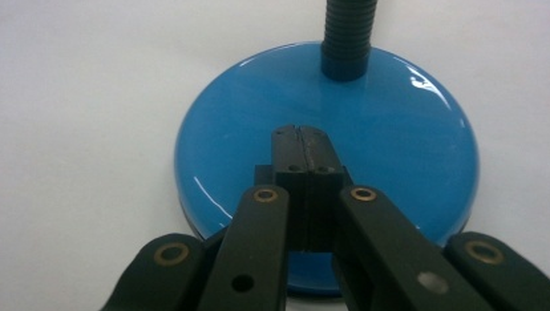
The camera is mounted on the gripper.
[INFO] depth to the surface at [488, 217] (cm): 12.5
[INFO] the surface at [9, 298] z-depth (cm): 12.0
[INFO] camera range to the surface at [150, 146] (cm): 16.4
[INFO] the surface at [39, 16] z-depth (cm): 27.6
[INFO] the surface at [214, 104] distance from viewpoint (cm): 14.4
